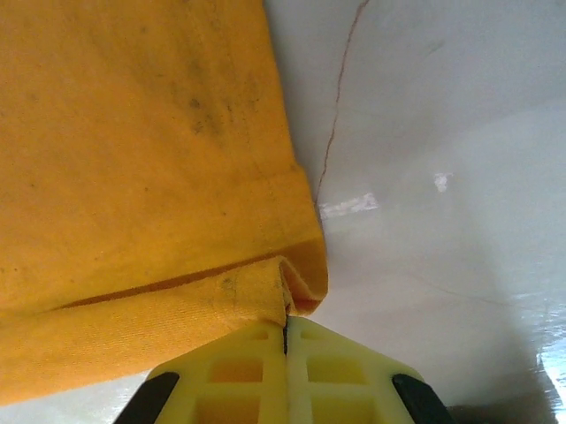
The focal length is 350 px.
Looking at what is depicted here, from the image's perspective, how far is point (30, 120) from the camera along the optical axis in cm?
11.7

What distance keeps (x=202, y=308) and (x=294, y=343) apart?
0.056m

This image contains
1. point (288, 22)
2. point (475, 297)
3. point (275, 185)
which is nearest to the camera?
point (288, 22)

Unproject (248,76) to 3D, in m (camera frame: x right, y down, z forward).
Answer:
(-0.010, -0.040, 0.102)

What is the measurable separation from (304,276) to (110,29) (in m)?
0.102

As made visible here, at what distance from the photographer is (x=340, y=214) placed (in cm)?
12.5

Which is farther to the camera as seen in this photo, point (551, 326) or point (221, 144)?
point (551, 326)

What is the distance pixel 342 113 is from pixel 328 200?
0.031 m

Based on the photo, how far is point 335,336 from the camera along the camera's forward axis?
7.8cm

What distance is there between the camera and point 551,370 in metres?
0.154

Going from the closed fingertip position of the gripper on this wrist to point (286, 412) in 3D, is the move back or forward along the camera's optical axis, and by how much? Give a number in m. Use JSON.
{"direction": "back", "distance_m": 0.041}

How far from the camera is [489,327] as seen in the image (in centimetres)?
14.5

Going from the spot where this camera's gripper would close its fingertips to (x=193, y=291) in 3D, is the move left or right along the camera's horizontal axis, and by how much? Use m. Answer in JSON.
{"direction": "left", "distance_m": 0.034}

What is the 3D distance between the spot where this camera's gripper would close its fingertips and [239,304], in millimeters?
24

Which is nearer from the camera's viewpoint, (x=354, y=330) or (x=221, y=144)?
(x=221, y=144)

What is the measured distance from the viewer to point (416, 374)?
0.206ft

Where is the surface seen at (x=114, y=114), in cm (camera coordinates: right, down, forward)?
(-5.5, -3.2, 11.3)

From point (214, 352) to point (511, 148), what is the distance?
10.4 centimetres

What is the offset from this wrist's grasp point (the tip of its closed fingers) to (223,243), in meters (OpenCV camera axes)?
(-0.023, -0.022, 0.035)

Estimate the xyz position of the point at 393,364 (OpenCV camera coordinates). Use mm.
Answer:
(22, 30, 67)

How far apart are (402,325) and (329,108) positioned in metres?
0.099

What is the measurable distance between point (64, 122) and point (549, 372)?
22.2 centimetres

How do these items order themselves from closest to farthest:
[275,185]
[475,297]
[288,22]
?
[288,22] → [275,185] → [475,297]

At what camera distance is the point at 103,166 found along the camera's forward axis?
0.123 metres

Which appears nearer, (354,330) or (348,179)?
(348,179)

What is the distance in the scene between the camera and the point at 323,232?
12.9 cm

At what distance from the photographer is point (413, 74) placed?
0.323 feet
